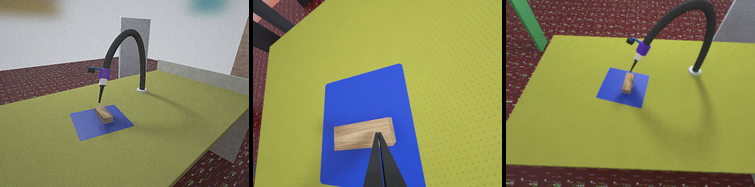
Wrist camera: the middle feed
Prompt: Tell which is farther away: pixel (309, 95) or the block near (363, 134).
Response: pixel (309, 95)

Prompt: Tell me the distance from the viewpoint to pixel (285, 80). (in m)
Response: 0.453

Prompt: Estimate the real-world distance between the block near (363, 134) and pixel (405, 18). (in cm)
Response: 35.8

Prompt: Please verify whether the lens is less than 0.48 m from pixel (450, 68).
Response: Yes

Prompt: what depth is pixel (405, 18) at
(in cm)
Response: 29.3

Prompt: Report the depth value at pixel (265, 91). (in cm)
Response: 49.7

